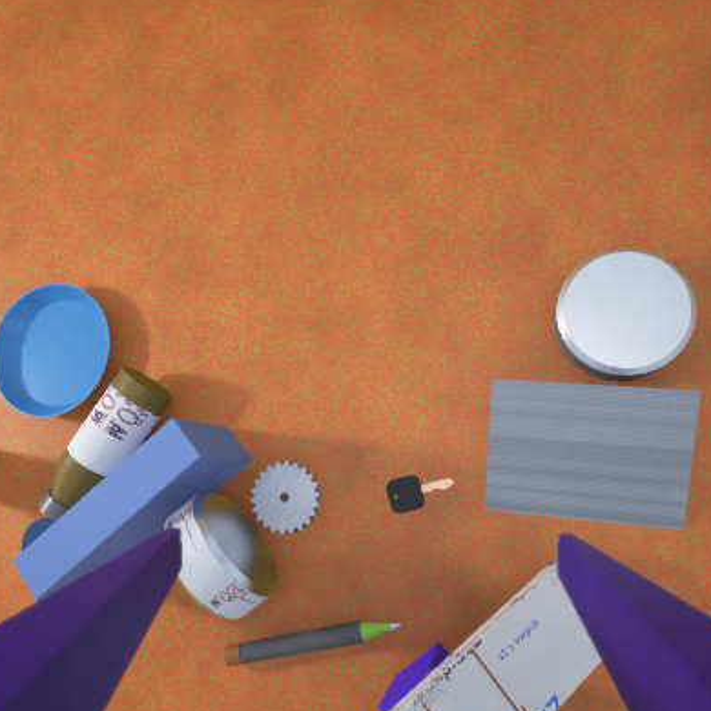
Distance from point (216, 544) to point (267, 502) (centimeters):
7.3
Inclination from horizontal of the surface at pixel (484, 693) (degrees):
34
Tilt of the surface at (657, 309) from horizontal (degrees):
0
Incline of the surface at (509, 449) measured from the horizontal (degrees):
20
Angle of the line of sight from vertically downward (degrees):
17
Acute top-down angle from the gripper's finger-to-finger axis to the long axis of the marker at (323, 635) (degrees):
13
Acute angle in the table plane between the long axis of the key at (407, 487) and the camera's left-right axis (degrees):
14
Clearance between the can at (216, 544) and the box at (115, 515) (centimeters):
0.5
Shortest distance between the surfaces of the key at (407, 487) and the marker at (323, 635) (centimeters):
7.4
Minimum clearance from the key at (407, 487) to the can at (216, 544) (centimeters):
9.2
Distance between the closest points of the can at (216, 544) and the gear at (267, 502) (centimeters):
0.6
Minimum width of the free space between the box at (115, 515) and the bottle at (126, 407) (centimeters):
1.8
